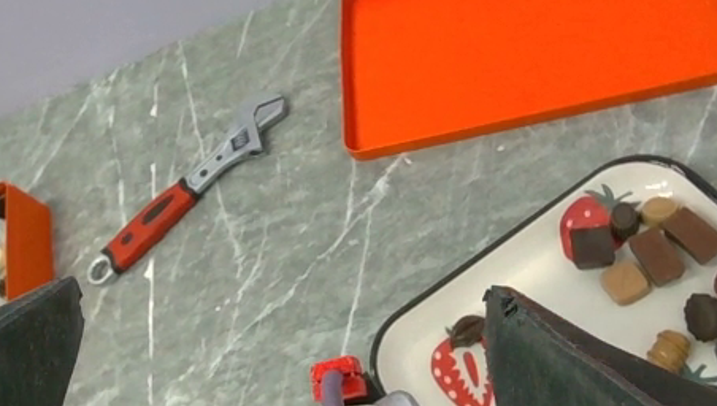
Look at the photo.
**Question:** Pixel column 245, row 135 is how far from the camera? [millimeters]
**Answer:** 657

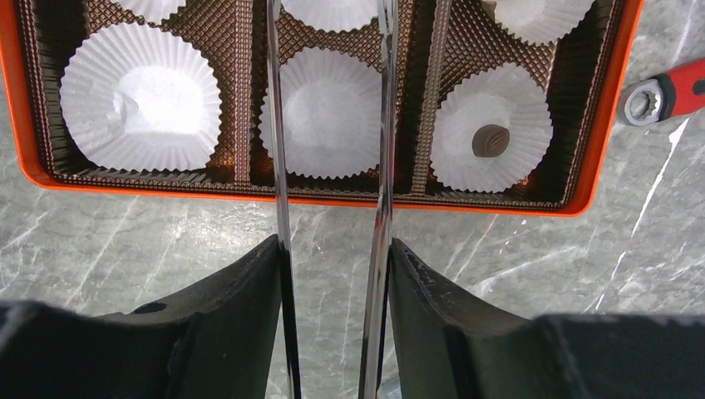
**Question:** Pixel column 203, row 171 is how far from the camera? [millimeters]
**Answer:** 220

